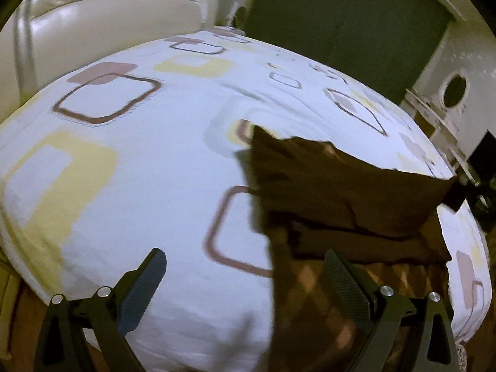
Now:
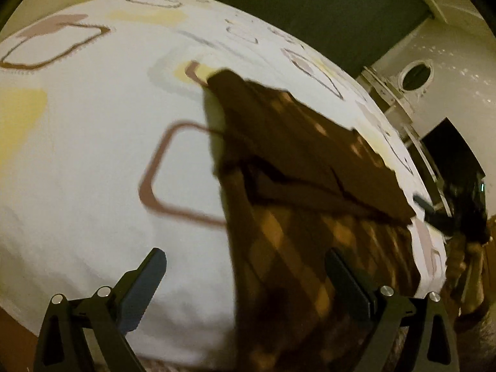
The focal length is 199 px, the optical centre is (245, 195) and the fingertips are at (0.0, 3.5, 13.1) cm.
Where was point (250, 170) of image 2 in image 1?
[295, 228]
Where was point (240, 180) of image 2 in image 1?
[285, 238]
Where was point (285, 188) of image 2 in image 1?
[319, 239]
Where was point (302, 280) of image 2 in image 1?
[328, 318]
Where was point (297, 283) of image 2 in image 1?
[323, 320]
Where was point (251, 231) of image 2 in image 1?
[290, 279]
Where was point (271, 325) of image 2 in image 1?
[297, 352]
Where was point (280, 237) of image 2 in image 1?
[313, 284]
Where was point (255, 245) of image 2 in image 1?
[292, 290]
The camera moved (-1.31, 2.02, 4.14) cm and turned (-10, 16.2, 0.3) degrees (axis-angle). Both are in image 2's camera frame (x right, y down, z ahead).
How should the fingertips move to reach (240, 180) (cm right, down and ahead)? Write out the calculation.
In image 1: (285, 238)
Lens distortion: too large to triangulate
Depth by eye: about 15.6 cm
Right of the camera = (x - centre x) * depth / focal length = (240 - 245) * 15.6 / 199 = -0.4 cm
Down from the camera = (y - centre y) * depth / focal length = (180 - 195) * 15.6 / 199 = -1.2 cm
From the fingertips = (right, down, depth) - fingertips = (-0.4, -1.2, 15.6) - (0.0, 3.5, 13.1) = (-0.4, -4.7, 2.5) cm
Between the fingers? no
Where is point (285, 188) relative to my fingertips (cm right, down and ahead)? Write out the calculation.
In image 1: (319, 239)
Lens distortion: too large to triangulate
Depth by eye: about 16.9 cm
Right of the camera = (x - centre x) * depth / focal length = (285 - 245) * 16.9 / 199 = 3.4 cm
Down from the camera = (y - centre y) * depth / focal length = (188 - 195) * 16.9 / 199 = -0.6 cm
From the fingertips = (right, down, depth) - fingertips = (3.4, -0.6, 16.9) - (0.0, 3.5, 13.1) = (3.4, -4.1, 3.8) cm
Between the fingers? no
